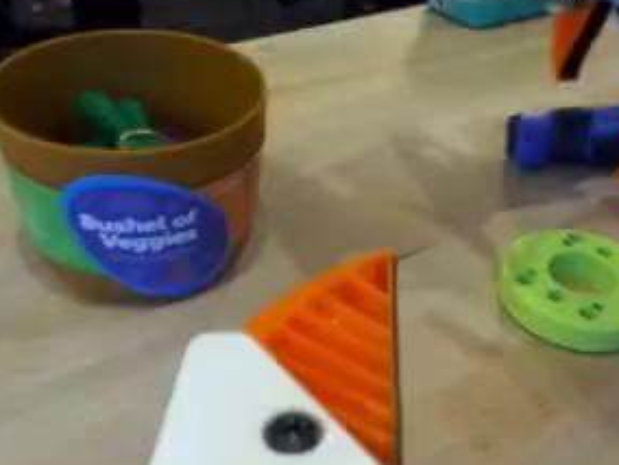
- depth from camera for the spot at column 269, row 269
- In camera coordinates, the spot at column 269, row 269 has a depth of 45.2 cm.
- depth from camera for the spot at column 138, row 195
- In camera coordinates, the spot at column 138, row 195 has a depth of 37.0 cm.
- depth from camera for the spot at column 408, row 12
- In camera coordinates, the spot at column 408, row 12 has a depth of 80.1 cm.
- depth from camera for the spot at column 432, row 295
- In camera coordinates, the spot at column 432, row 295 has a depth of 43.9 cm.
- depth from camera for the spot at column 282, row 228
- In camera coordinates, the spot at column 282, row 228 has a depth of 48.6 cm.
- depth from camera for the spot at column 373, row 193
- In camera coordinates, the spot at column 373, row 193 has a depth of 52.3 cm.
